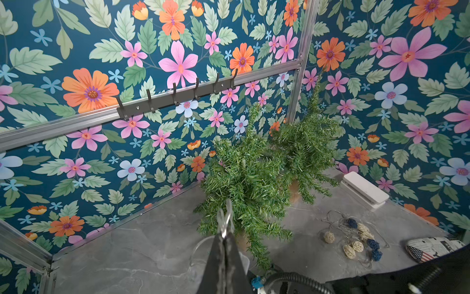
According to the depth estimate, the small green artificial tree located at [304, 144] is 50.2 cm from the camera.
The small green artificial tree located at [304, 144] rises 35.8 cm from the table.
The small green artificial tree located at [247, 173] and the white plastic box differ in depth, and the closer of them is the small green artificial tree.
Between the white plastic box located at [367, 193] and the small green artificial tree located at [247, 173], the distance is 57.4 cm.
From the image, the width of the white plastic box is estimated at 8.6 cm.
